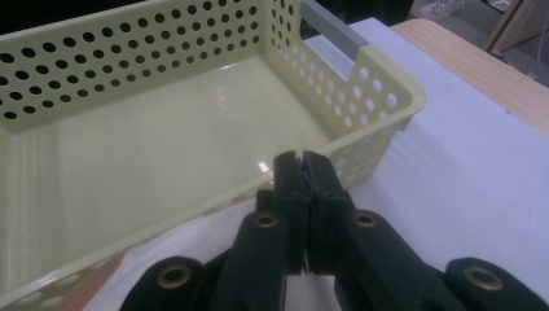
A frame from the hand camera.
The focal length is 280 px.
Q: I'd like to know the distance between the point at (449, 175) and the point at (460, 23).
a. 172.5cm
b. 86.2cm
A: a
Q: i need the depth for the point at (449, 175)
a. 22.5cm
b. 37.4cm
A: a
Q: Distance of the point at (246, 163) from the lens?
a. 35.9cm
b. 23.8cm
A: b
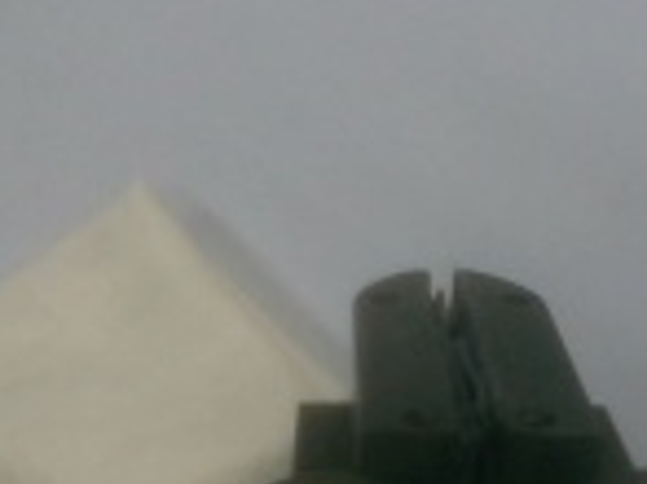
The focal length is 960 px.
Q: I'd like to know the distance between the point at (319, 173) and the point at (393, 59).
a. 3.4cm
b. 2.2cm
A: a
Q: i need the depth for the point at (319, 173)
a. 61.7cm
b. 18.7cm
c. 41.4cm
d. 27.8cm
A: b
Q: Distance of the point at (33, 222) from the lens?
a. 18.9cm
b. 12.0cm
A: a
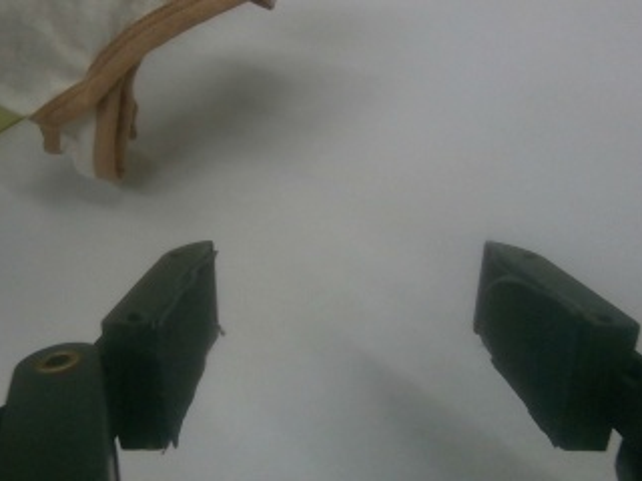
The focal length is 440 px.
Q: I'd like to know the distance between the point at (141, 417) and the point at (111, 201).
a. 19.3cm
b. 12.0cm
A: a
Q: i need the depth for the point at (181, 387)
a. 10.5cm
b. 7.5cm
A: b
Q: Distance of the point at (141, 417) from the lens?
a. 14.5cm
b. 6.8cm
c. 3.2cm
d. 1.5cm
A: b
